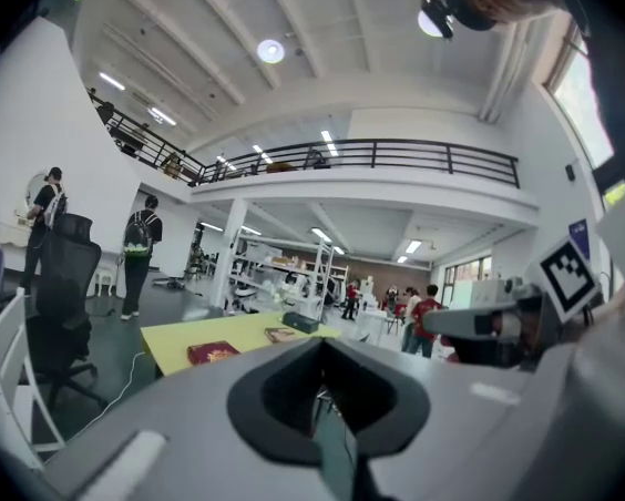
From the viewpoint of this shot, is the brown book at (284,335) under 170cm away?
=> Yes
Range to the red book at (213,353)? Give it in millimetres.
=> The red book at (213,353) sits about 531mm away.
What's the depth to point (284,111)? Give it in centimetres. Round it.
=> It's about 353cm away.
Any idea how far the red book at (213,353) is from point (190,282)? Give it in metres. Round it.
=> ~5.53m
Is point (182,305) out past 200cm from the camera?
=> Yes
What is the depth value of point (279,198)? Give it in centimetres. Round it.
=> Looks like 294cm.
